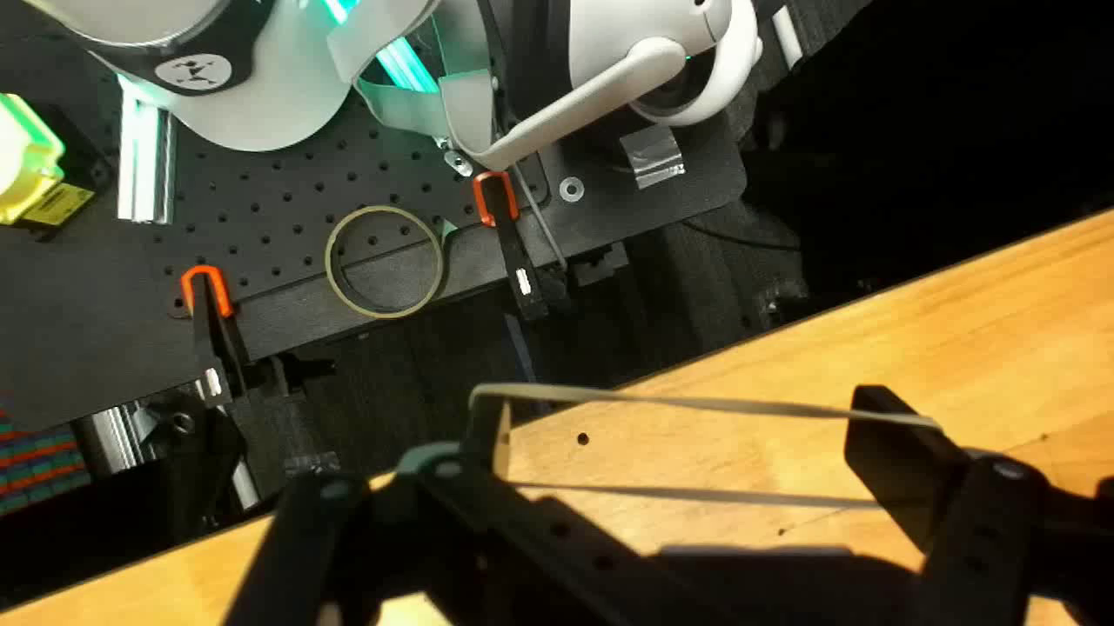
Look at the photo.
### Any idea how wide the tape roll is? Give it in cm. Number only.
9.3

### So how far is the white headset at (x=610, y=99) from the black bench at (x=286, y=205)? Give it in cm. Number only.
29.7

### Can you tell how far the white headset is from the camera? Give it in cm. Number only.
33.7

